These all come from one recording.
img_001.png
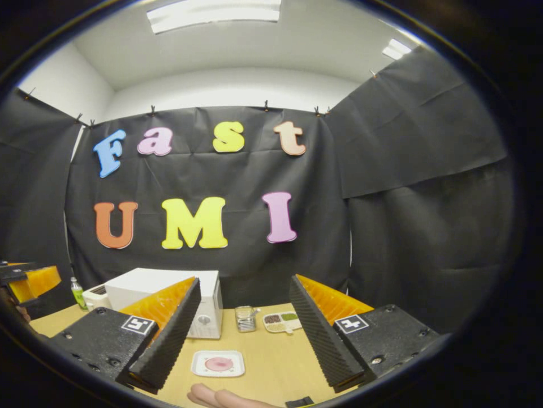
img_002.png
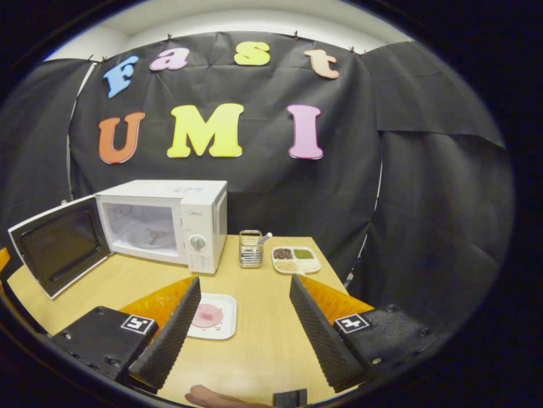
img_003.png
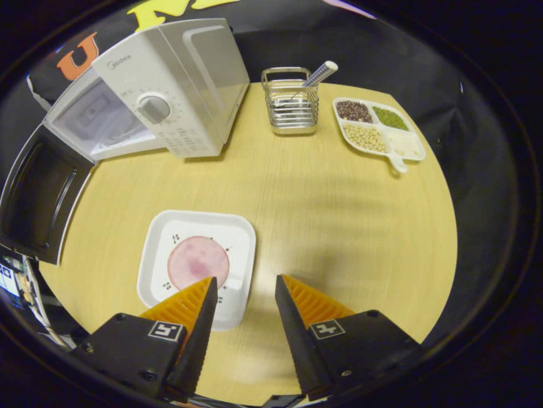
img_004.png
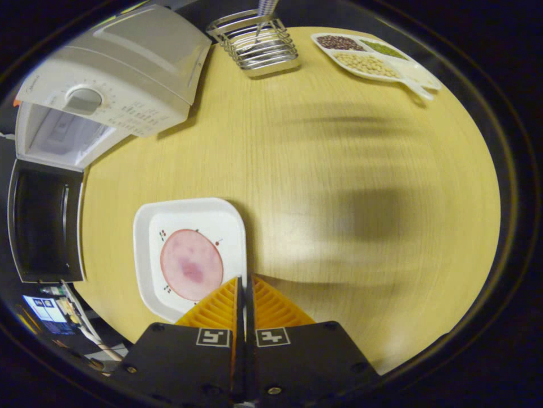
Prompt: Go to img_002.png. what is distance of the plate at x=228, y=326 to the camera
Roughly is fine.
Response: Estimated at 30 cm.

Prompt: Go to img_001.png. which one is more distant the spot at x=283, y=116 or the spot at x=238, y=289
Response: The spot at x=283, y=116, by depth.

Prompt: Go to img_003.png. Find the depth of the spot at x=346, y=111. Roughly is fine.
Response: The camera is 29 cm from the spot at x=346, y=111.

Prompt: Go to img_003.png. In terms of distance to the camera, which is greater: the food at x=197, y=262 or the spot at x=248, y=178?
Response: The spot at x=248, y=178 is further.

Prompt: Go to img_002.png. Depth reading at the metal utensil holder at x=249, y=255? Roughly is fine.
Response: Roughly 59 cm.

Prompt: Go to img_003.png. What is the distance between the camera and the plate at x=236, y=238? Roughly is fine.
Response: About 21 cm.

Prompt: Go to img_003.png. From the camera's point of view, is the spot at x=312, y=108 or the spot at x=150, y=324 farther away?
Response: Farther: the spot at x=312, y=108

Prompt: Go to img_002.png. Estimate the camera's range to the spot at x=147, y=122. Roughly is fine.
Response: Close to 67 cm.

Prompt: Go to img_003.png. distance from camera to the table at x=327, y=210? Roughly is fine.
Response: I'd estimate 22 cm.

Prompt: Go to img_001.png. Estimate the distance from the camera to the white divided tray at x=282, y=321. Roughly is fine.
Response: 64 cm from the camera.

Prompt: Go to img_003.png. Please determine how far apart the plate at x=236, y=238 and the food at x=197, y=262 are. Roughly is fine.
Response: Around 6 cm.

